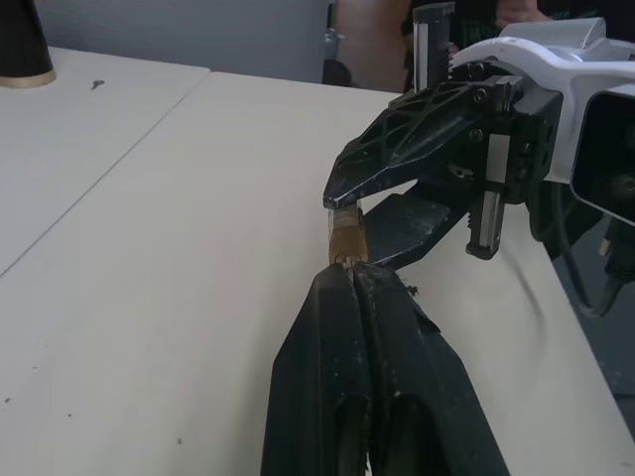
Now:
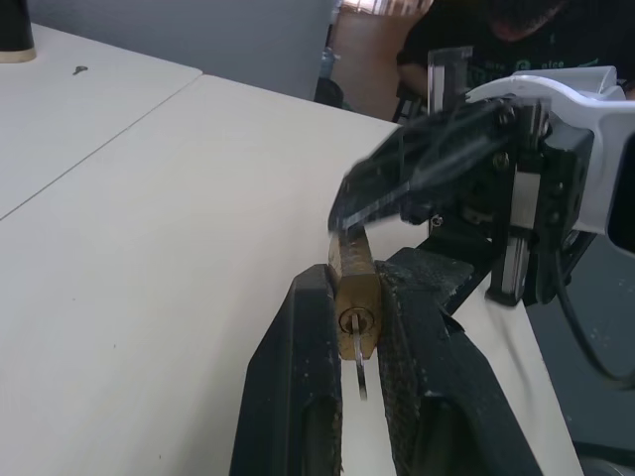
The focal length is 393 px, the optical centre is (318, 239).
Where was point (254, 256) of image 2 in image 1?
[274, 235]
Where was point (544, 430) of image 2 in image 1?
[562, 367]
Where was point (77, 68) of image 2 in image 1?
[95, 83]
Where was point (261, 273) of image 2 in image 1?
[282, 249]
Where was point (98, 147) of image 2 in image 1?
[122, 153]
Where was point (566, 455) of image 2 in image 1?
[584, 387]
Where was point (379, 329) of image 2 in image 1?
on the gripper
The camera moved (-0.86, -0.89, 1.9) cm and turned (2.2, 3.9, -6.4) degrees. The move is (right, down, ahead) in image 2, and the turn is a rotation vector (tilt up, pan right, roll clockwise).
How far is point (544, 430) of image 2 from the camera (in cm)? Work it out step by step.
Match in image 1: (562, 367)
Lens distortion: small
Without the rotation = (562, 367) rotated by (-2.2, -3.9, 6.4) degrees = (514, 403)
Parallax in x = 514 - 544 = -30 px
Pixels from centre = 514 - 318 = 196 px
Depth = (focal length × move right - pixels from centre × move ahead) / parallax = (393 × (-0.86) - 196 × 1.9) / (-30) = (-337.98 - 372.4) / (-30) = -710.38 / (-30) = 23.7 cm
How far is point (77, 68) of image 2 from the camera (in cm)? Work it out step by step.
Match in image 1: (95, 83)
Lens distortion: small
Without the rotation = (95, 83) rotated by (-2.2, -3.9, 6.4) degrees = (81, 68)
Parallax in x = 81 - 77 = 4 px, too small to triangulate
Estimated depth ≈ 45.6 cm
